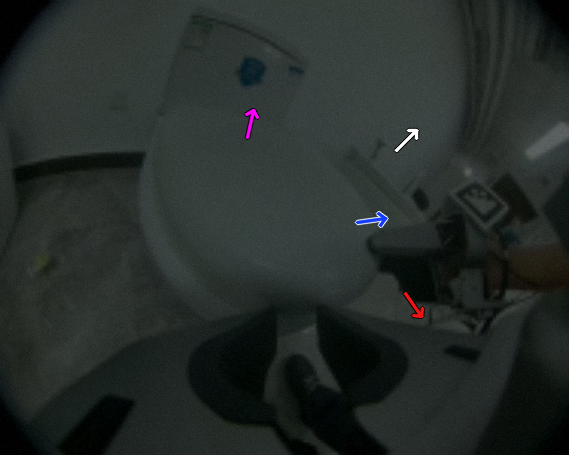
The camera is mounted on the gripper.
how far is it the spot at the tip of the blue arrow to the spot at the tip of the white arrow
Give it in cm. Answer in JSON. {"value_cm": 159.8}
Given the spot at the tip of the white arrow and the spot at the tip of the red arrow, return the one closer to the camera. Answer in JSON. {"value": "spot at the tip of the red arrow"}
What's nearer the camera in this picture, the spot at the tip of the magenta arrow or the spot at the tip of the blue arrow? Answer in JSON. {"value": "spot at the tip of the magenta arrow"}
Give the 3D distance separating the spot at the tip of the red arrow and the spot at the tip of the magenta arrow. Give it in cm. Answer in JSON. {"value_cm": 162.5}
